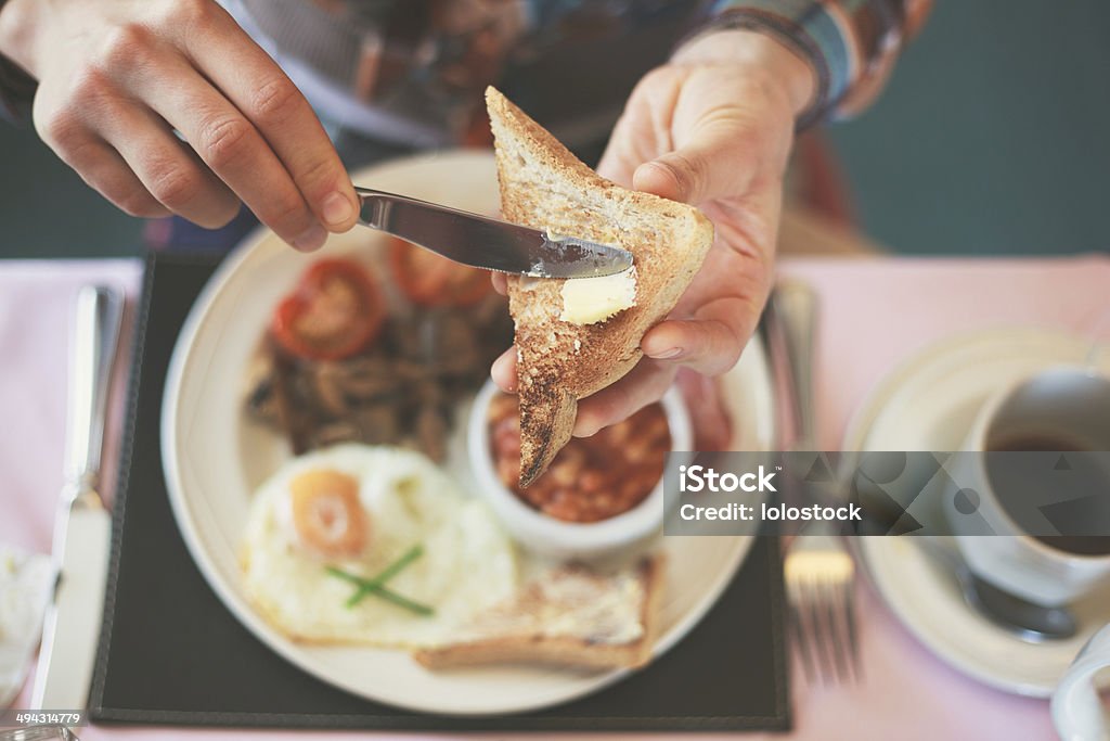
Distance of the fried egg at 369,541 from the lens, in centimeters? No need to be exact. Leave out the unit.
58
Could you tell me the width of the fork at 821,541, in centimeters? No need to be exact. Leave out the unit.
2
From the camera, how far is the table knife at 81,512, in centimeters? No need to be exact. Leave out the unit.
57
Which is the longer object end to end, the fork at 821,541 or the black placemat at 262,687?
black placemat
